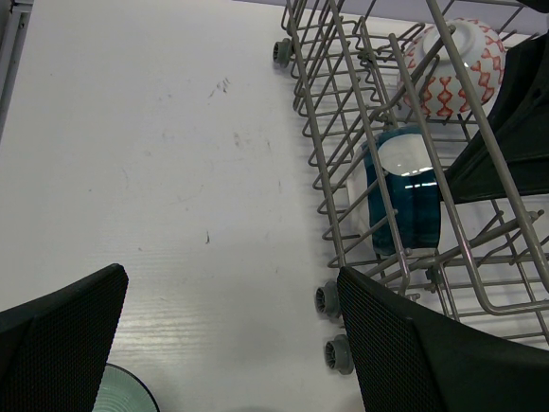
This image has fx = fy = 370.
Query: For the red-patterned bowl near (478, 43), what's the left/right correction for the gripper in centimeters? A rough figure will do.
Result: 25 right
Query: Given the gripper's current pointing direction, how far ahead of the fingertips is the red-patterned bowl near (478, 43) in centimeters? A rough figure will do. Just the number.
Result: 32
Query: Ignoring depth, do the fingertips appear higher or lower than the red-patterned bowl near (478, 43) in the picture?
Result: lower
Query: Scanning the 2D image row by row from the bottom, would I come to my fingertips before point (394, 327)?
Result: no
